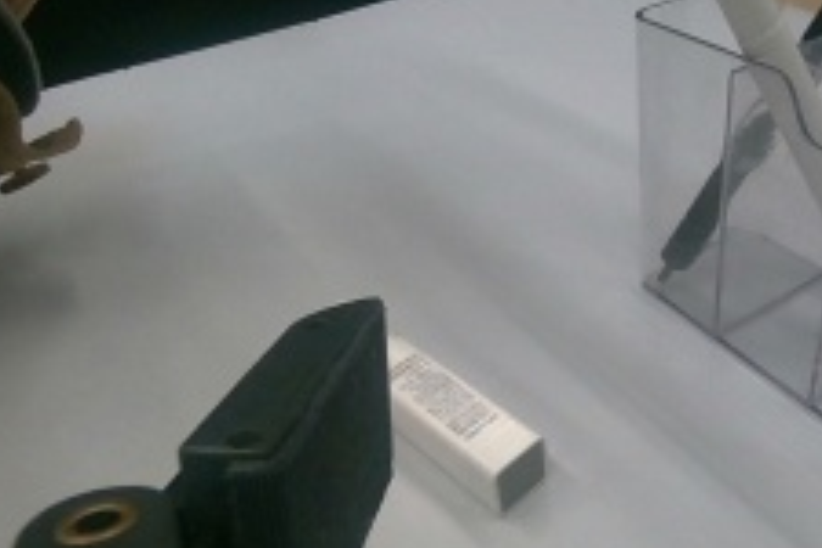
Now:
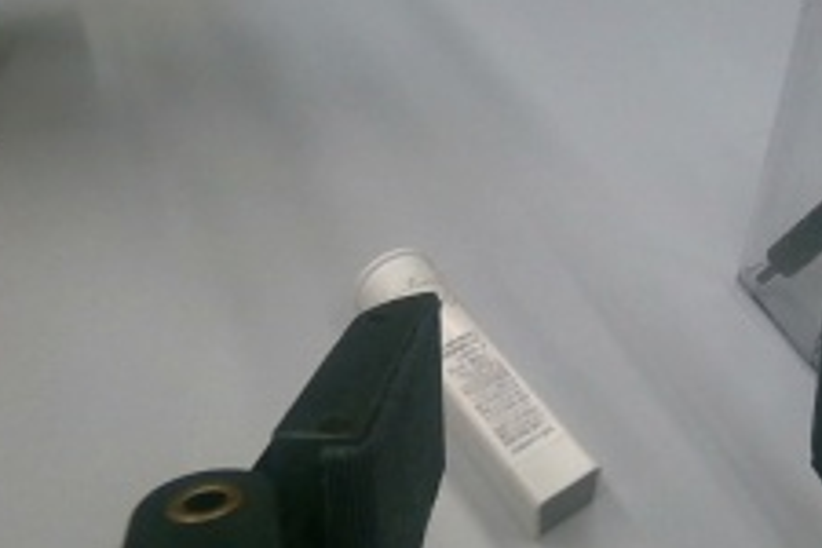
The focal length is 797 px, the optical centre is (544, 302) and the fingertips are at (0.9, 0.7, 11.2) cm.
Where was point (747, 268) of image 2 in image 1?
[648, 274]
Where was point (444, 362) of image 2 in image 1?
[392, 378]
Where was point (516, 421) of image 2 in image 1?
[465, 416]
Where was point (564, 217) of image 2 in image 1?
[483, 261]
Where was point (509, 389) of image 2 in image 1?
[455, 392]
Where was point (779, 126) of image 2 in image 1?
[644, 143]
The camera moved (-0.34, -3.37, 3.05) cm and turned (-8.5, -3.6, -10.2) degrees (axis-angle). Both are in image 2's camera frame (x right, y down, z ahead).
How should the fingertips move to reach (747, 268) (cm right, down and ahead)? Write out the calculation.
Match in image 1: (648, 274)
Lens distortion: small
Without the rotation = (648, 274) rotated by (8.5, 3.6, 10.2) degrees = (715, 178)
Parallax in y = 178 - 268 = -90 px
Pixels from centre = 178 - 302 = -124 px
Depth = (focal length × move down - pixels from centre × move ahead) / parallax = (797 × (-3.37) - (-124) × 3.05) / (-90) = (-2685.89 - (-378.2)) / (-90) = -2307.69 / (-90) = 25.6 cm
Right of the camera = (x - centre x) × depth / focal length = (747 - 544) × 25.6 / 797 = 6.5 cm
Down from the camera = (y - centre y) × depth / focal length = (268 - 302) × 25.6 / 797 = -1.1 cm
Offset = (right, down, depth) - fingertips = (6.5, -1.1, 25.6) - (0.9, 0.7, 11.2) = (5.6, -1.8, 14.4) cm
If I closed now, would that point be between the fingertips? no
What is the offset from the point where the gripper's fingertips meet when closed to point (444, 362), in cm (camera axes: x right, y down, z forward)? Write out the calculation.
Match in image 1: (392, 378)
Lens distortion: small
Without the rotation = (392, 378) rotated by (8.5, 3.6, 10.2) degrees = (443, 237)
Parallax in y = 237 - 362 = -125 px
Pixels from centre = 237 - 302 = -65 px
Depth = (focal length × move down - pixels from centre × move ahead) / parallax = (797 × (-3.37) - (-65) × 3.05) / (-125) = (-2685.89 - (-198.25)) / (-125) = -2487.64 / (-125) = 19.9 cm
Right of the camera = (x - centre x) × depth / focal length = (444 - 544) × 19.9 / 797 = -2.5 cm
Down from the camera = (y - centre y) × depth / focal length = (362 - 302) × 19.9 / 797 = 1.5 cm
Offset = (right, down, depth) - fingertips = (-2.5, 1.5, 19.9) - (0.9, 0.7, 11.2) = (-3.4, 0.8, 8.7) cm
If I closed now, would that point be between the fingertips? no
